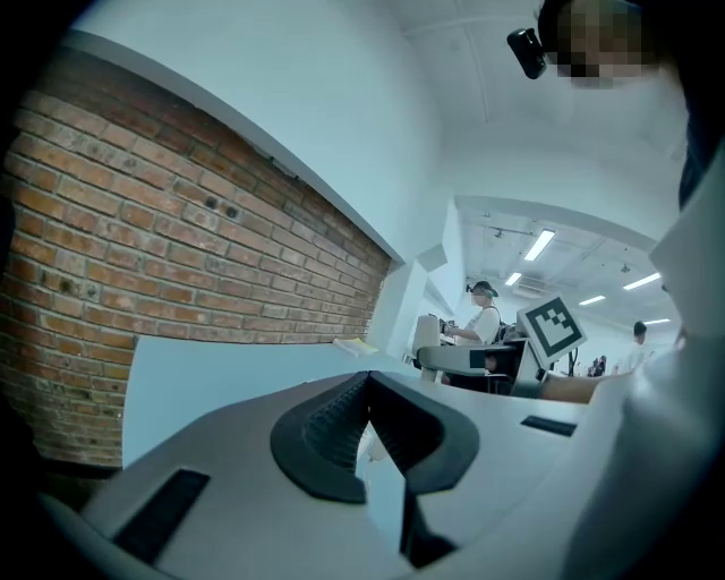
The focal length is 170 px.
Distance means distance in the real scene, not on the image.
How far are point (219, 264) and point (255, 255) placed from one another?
0.428 feet

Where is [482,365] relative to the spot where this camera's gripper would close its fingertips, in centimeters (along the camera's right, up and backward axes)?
(11.5, -2.8, -3.9)

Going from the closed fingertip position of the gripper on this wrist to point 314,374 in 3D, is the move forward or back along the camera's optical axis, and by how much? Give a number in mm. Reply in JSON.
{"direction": "forward", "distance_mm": 471}

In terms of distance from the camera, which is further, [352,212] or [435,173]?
[435,173]

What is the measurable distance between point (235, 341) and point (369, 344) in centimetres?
93.3

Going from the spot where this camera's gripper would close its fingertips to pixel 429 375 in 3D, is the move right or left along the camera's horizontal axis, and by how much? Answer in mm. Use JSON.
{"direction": "right", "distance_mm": 71}

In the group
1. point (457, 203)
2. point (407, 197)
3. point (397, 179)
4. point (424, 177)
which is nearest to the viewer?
point (397, 179)

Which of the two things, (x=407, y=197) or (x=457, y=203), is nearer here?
(x=407, y=197)

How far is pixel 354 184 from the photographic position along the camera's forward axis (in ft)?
2.183

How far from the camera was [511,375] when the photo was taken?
0.137 m

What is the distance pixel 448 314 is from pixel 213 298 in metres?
4.792

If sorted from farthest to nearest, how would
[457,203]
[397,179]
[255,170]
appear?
[457,203] → [397,179] → [255,170]

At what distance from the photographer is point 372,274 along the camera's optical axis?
118.0 cm

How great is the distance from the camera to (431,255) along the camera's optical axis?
1.279m

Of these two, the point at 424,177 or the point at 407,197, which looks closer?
the point at 407,197

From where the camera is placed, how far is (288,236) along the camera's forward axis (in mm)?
638

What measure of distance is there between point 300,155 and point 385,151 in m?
0.544

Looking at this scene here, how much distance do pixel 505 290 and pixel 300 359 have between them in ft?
20.626

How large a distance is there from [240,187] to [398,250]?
0.926m

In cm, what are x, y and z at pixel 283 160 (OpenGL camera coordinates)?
(-27.2, 42.9, -46.6)

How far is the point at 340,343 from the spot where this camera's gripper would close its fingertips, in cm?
91.3

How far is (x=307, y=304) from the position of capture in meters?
0.793

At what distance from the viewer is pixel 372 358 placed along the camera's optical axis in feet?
3.166

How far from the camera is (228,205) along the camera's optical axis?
0.433 m

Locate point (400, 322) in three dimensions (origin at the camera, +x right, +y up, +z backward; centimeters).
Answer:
(27.5, -26.8, -127.8)

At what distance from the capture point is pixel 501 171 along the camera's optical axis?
1070 mm

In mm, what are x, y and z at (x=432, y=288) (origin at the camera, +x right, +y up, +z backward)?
(898, -12, -2180)
